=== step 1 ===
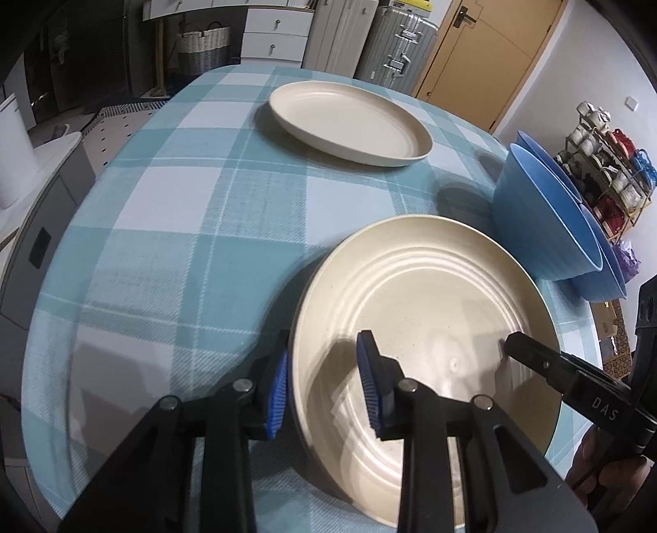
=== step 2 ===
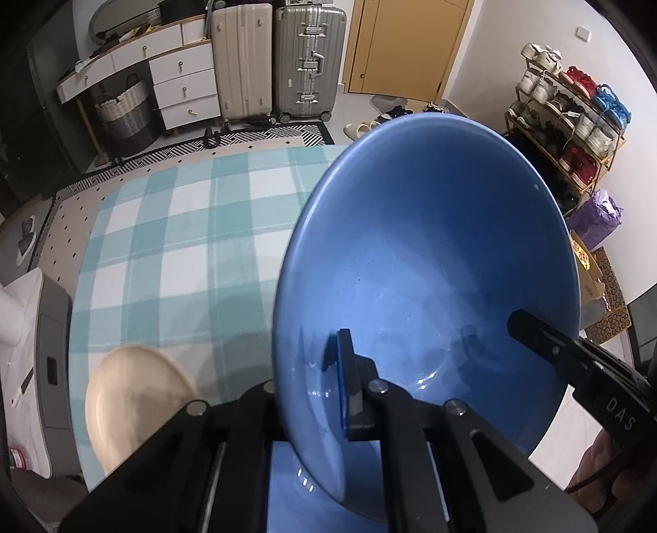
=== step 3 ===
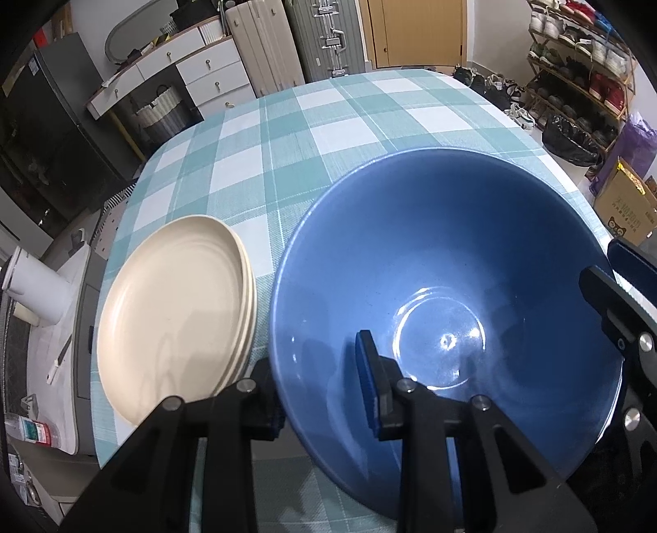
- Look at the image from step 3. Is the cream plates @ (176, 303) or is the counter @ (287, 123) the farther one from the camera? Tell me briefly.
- My answer is the counter.
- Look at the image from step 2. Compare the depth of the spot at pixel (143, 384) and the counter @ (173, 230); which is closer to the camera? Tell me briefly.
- The spot at pixel (143, 384) is closest.
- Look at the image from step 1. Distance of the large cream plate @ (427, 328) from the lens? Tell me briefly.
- I'd estimate 14.9 cm.
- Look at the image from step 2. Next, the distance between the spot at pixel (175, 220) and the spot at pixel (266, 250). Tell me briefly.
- They're about 17.8 cm apart.
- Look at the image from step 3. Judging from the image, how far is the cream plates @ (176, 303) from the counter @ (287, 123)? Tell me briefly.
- Looks like 31.2 cm.
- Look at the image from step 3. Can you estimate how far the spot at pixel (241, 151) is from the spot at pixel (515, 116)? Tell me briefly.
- About 134.5 cm, straight-line.
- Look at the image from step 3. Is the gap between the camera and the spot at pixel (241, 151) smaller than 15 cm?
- no
